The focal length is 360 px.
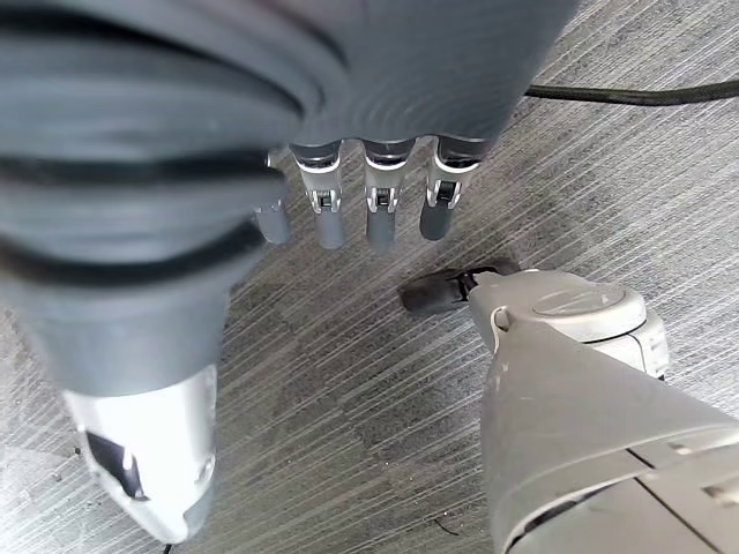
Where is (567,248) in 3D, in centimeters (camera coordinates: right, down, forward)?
(30.8, -6.7, 51.9)

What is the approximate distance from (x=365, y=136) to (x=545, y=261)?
0.52 metres

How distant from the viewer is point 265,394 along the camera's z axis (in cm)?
69.2

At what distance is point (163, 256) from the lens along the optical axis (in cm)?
4.7

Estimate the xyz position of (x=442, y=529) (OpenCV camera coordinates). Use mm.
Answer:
(162, 409, 643)

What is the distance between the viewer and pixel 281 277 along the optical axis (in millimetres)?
638

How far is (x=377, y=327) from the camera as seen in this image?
0.61 meters

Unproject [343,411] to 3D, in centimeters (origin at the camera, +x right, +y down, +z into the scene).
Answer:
(-1.3, 20.7, 65.3)

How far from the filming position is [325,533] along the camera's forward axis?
28.11 inches

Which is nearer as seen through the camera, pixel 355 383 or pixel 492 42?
pixel 492 42

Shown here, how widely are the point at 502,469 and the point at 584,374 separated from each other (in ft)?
0.23

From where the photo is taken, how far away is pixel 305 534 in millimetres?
727

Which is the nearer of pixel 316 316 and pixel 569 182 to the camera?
pixel 569 182

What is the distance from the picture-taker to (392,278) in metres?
0.59

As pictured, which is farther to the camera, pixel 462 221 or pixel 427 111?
pixel 462 221

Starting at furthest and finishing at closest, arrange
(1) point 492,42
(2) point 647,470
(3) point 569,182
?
1. (3) point 569,182
2. (2) point 647,470
3. (1) point 492,42

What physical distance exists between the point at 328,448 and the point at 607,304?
0.54 metres

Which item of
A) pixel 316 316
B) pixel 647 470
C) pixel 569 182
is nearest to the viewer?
pixel 647 470

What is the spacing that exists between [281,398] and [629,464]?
619 mm

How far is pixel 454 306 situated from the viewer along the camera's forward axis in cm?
55.5

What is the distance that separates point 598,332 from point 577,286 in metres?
0.08

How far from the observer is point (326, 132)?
0.08m

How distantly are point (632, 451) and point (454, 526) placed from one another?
62.0 cm
